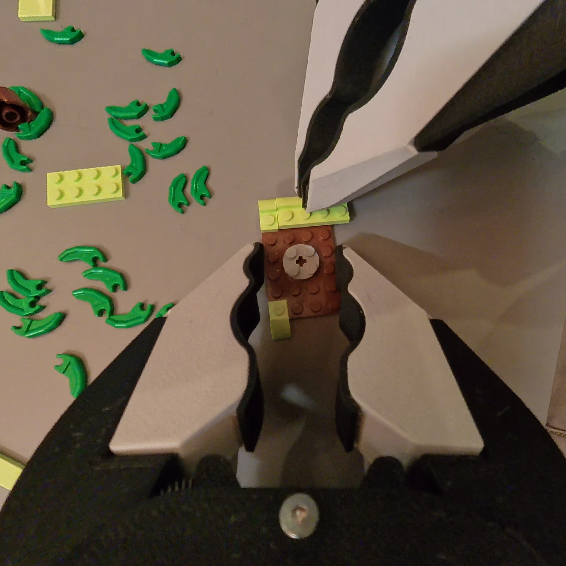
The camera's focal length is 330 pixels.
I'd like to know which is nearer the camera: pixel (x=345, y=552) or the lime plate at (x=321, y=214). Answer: pixel (x=345, y=552)
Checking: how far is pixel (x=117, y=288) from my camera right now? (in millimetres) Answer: roughly 151 millimetres
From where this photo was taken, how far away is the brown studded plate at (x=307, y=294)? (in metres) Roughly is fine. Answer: roughly 0.15 metres
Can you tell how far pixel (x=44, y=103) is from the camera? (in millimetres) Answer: roughly 172 millimetres
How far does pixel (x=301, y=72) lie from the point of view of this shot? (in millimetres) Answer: roughly 176 millimetres
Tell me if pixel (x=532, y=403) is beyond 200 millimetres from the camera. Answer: no
